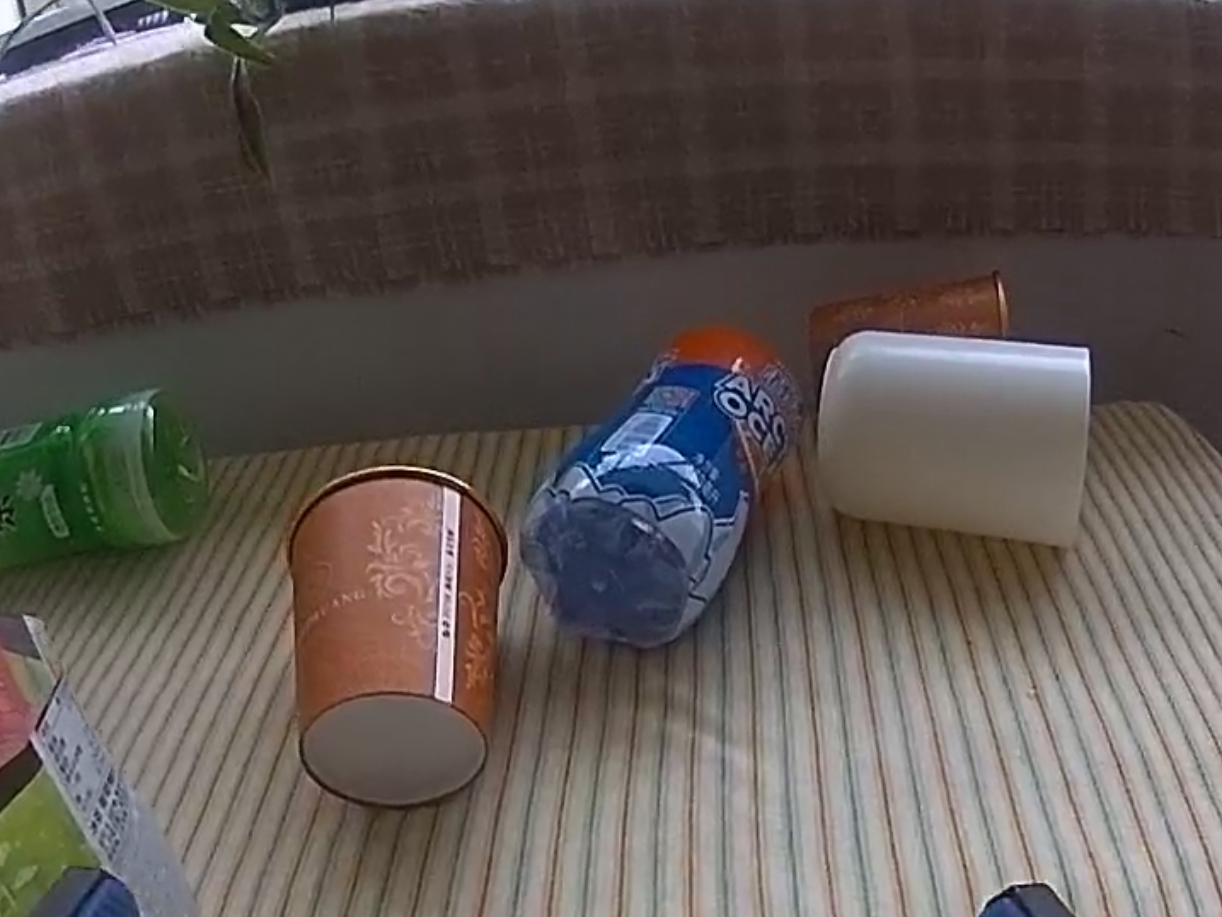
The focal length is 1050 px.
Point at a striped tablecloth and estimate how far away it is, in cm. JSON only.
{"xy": [880, 844], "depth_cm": 26.7}
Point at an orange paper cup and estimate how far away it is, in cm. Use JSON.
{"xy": [396, 646], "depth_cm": 27.8}
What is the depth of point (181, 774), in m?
0.322
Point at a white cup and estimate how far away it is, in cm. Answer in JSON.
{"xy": [958, 433], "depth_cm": 34.0}
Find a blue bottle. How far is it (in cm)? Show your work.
Pixel: (667, 512)
Opposite edges: (599, 428), (739, 553)
Apparent size = sqrt((739 - 599)^2 + (553 - 428)^2) = 188 px
True size: about 6.0 cm
Depth = focal length * true size / apparent size = 1050 * 6.0 / 188 = 33.5 cm
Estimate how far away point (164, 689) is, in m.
0.358
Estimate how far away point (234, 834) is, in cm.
29.9
